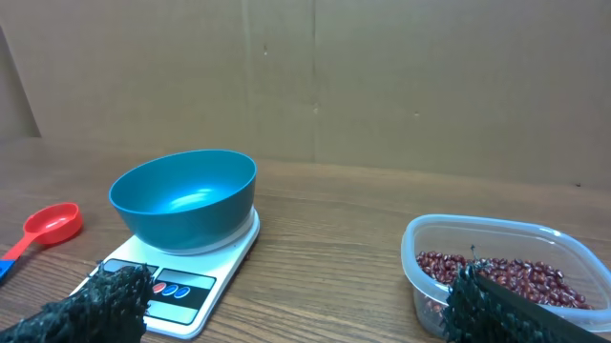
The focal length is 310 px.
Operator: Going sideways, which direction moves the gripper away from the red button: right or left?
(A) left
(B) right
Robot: B
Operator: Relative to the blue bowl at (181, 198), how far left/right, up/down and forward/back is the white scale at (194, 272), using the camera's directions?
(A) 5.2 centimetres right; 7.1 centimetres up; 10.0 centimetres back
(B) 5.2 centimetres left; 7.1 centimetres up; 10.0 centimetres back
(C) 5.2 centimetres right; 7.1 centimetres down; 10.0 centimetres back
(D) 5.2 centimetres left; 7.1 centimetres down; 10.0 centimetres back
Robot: C
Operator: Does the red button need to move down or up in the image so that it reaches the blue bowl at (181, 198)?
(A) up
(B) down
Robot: A
